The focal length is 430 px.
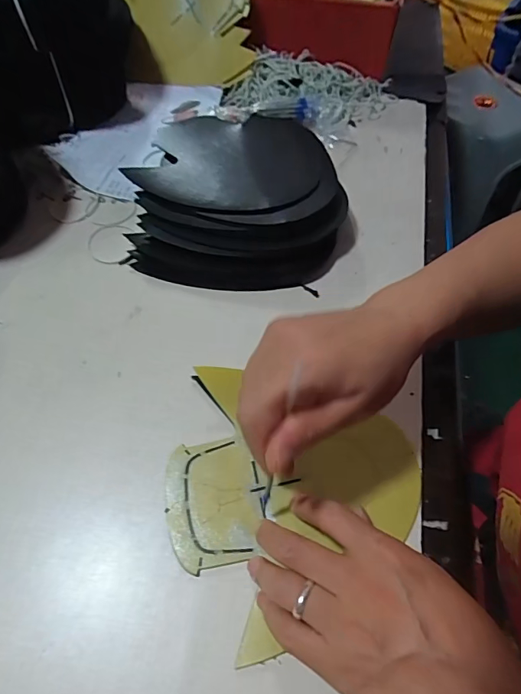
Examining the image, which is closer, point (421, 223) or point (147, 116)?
point (421, 223)

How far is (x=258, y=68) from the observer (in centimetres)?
55.9

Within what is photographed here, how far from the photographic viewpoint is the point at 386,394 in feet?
0.78

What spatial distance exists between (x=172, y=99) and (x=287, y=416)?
1.679 feet

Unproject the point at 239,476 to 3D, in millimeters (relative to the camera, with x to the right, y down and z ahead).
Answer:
(-15, 95, 304)

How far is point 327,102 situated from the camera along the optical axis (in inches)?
21.76

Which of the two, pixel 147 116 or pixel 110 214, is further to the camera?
pixel 147 116

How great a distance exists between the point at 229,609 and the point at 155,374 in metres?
0.19

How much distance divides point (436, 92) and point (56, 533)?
0.67 metres

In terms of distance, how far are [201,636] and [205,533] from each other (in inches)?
2.39

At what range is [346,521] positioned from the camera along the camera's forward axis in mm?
243

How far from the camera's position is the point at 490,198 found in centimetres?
117.5

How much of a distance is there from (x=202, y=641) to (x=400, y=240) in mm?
389

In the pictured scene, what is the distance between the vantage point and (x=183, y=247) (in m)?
0.41

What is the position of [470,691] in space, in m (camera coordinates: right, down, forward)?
(0.097, 0.160, 0.184)

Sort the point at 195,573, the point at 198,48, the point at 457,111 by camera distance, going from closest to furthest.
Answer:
1. the point at 195,573
2. the point at 198,48
3. the point at 457,111

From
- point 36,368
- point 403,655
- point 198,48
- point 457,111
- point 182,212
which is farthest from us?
point 457,111

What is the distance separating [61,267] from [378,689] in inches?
16.43

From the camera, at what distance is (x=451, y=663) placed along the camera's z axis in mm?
190

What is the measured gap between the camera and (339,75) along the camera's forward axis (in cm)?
56.7

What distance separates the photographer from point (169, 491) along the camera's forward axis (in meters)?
0.30

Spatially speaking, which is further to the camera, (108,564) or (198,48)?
(198,48)

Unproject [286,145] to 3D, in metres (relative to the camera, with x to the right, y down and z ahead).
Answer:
(0.027, -0.207, 0.464)
